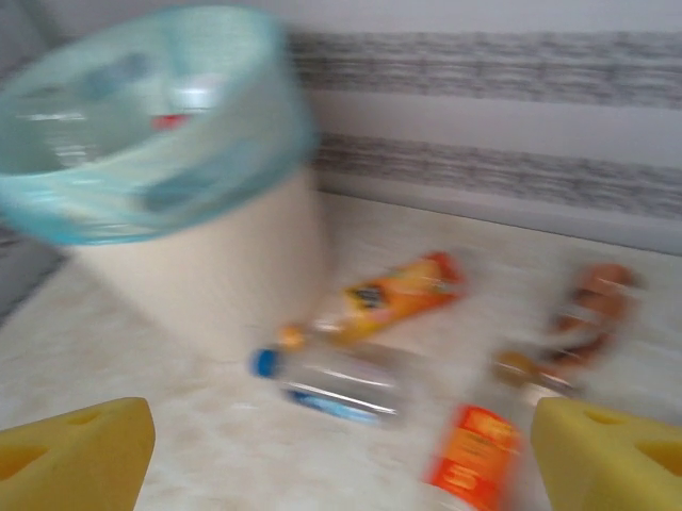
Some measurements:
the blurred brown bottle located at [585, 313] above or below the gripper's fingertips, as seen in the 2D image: above
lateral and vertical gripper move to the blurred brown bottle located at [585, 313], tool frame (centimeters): 23 right and 14 down
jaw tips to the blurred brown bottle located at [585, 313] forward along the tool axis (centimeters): 26
